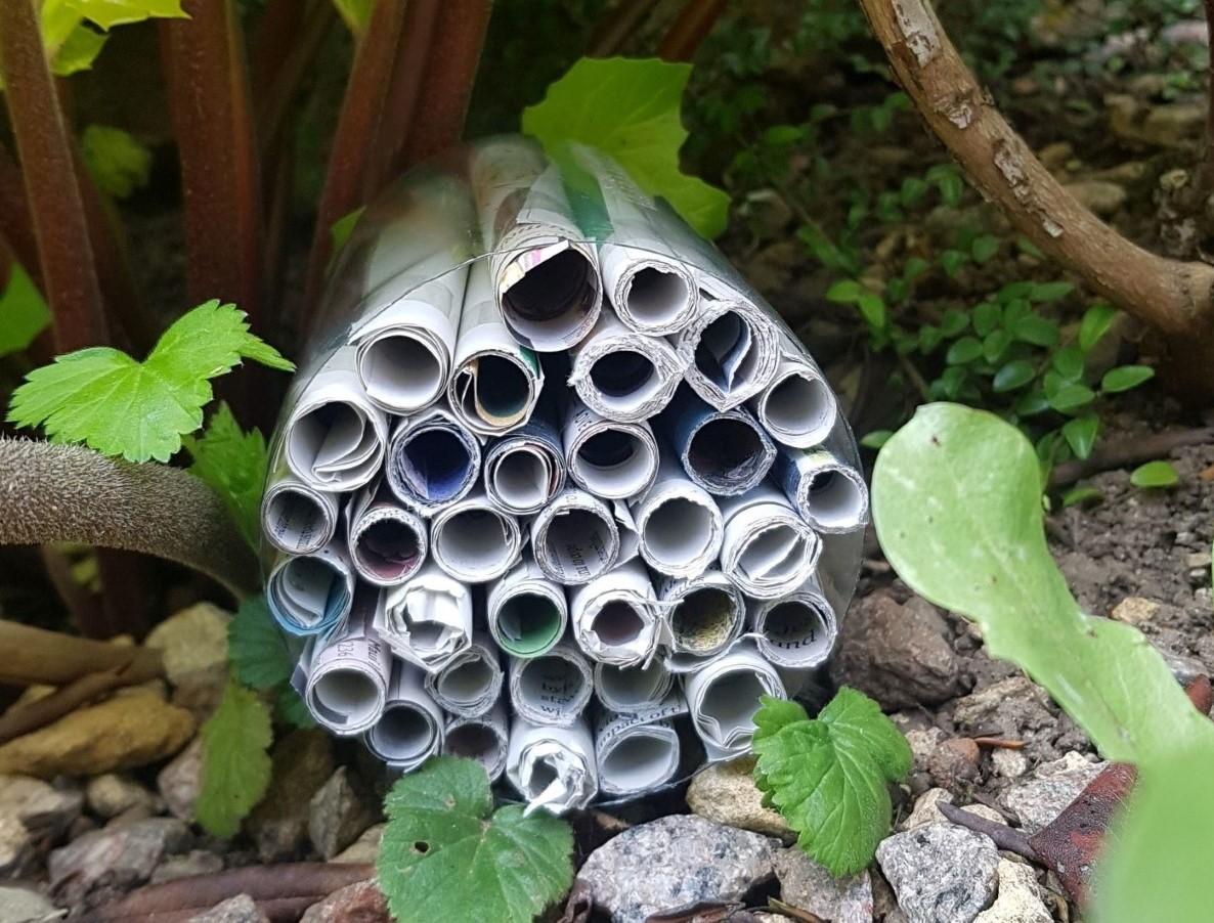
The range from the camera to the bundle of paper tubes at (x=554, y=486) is 26.1 centimetres.
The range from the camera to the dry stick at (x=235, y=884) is 27.3 centimetres.
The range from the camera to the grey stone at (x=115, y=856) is 27.8 centimetres.
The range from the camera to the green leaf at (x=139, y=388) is 24.7 centimetres.
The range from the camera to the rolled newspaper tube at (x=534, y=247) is 25.3 centimetres.
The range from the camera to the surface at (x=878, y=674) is 29.3 centimetres.
